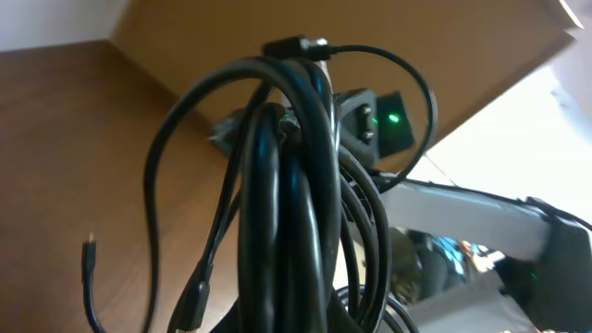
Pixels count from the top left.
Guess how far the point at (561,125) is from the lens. Its depth is about 250.6 centimetres.
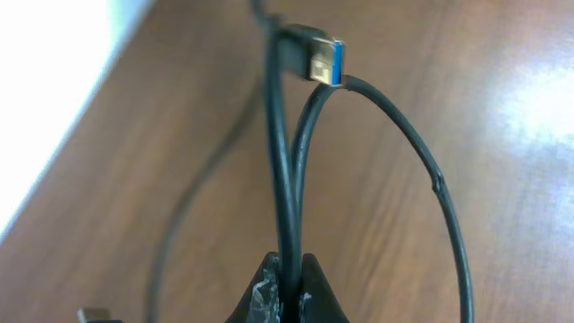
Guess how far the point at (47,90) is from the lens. Its depth is about 38.3 centimetres.
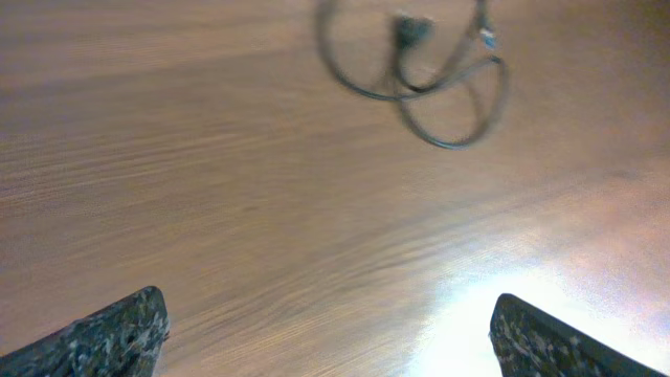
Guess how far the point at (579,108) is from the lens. Its depth is about 49.5 centimetres.
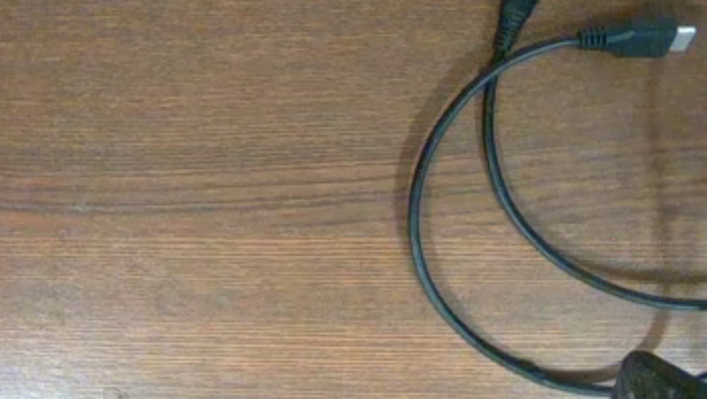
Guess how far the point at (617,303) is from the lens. Its depth is about 34.2 centimetres.
